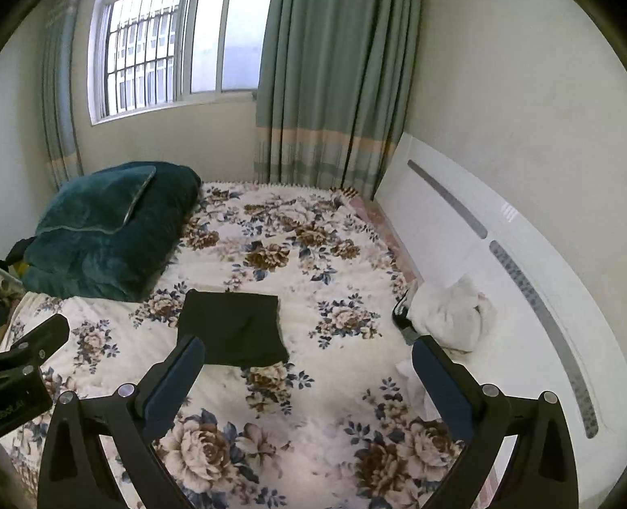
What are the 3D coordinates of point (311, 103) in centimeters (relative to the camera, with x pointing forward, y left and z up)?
(120.6, 0.9, 83.4)

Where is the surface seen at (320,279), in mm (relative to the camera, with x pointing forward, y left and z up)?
(851, -23, -85)

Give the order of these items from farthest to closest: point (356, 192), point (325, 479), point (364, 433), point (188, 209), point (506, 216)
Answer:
point (356, 192) > point (188, 209) > point (506, 216) > point (364, 433) > point (325, 479)

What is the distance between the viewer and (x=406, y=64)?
1.03m

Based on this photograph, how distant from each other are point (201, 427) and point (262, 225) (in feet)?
2.59

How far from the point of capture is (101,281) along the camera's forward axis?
0.60 m

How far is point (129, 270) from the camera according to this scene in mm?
625

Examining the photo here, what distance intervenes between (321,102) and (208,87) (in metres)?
0.75

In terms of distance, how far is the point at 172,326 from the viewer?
0.63m

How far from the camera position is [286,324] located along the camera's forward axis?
0.70m

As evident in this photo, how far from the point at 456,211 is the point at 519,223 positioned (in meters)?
0.30

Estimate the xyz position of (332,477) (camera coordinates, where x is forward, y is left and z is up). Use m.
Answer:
(0.379, -0.045, -0.479)

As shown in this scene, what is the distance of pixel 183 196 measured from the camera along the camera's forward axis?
97.0 centimetres

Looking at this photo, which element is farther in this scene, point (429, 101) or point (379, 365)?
point (429, 101)

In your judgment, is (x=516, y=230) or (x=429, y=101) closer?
(x=516, y=230)

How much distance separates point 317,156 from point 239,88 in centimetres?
67.6

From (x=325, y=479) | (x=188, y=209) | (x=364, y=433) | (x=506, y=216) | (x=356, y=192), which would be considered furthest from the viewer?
(x=356, y=192)

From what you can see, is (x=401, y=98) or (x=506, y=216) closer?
(x=506, y=216)

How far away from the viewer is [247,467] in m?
0.38

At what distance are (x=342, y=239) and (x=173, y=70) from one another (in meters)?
1.54

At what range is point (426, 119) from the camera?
105.3 cm

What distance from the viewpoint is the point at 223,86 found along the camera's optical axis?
122.4 centimetres

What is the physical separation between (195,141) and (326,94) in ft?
2.69
